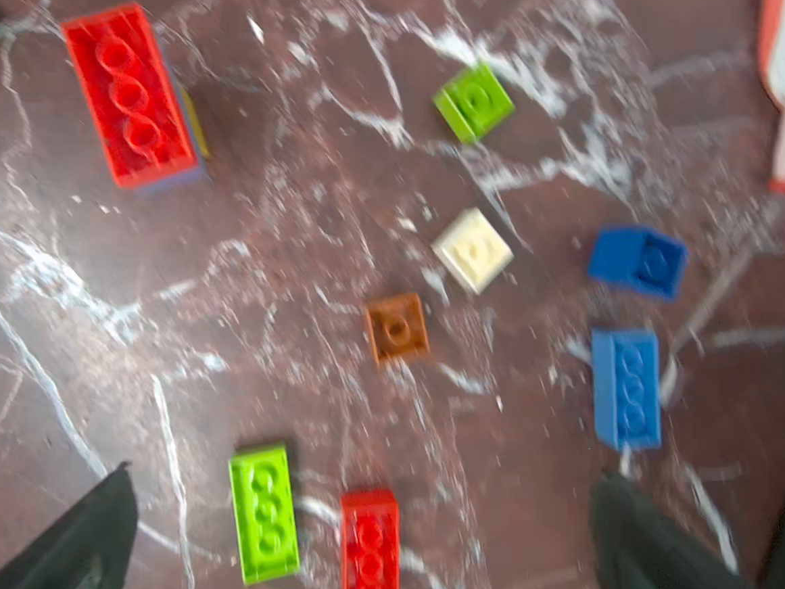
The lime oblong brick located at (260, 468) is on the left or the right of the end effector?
left
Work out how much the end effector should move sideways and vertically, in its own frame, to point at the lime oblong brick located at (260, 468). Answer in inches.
2.3 in left; 5.6 in down
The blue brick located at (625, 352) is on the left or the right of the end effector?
right
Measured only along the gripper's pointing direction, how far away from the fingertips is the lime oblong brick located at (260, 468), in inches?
4.5 in
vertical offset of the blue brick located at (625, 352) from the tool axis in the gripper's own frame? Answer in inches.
4.1 in down
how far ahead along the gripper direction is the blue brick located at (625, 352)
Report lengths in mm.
164 mm
